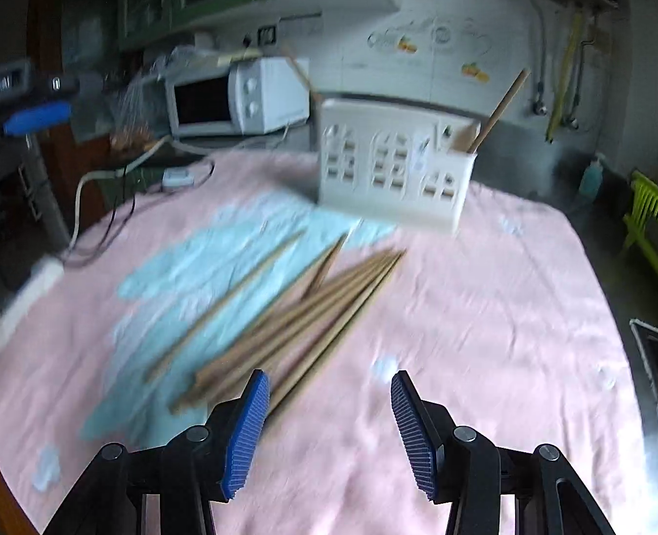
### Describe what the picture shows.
A black gripper with blue pads reaches toward a table covered in pink and light blue material, which holds a bundle of wooden sticks, a white slotted basket and cables, with a white microwave and a tiled wall behind.

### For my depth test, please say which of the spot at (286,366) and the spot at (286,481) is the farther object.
The spot at (286,366) sits farther back.

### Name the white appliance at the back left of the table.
It is a white microwave oven with a dark door.

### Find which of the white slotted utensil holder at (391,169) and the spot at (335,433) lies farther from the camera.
The white slotted utensil holder at (391,169) is farther.

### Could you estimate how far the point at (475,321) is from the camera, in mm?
Roughly 247 millimetres from the viewpoint.

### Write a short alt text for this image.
A gripper with blue ridged pads faces a pile of wooden sticks and a white slotted basket on a pink-covered table.

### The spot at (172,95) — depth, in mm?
Depth: 858 millimetres.

